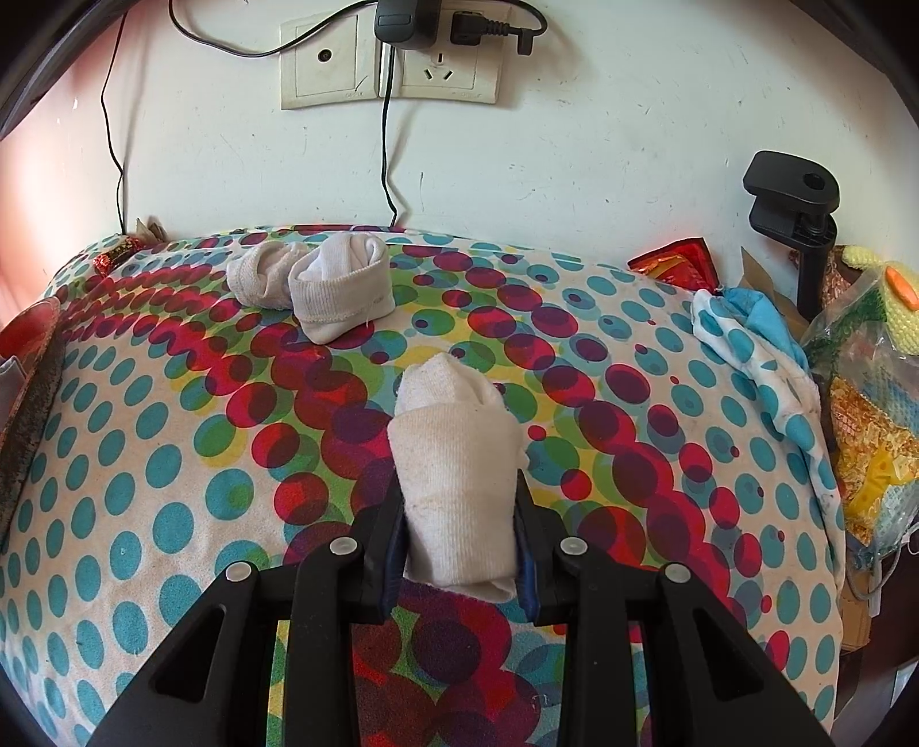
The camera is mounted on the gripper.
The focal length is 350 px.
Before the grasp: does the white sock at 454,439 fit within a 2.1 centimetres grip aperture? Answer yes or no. no
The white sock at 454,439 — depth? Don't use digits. nine centimetres
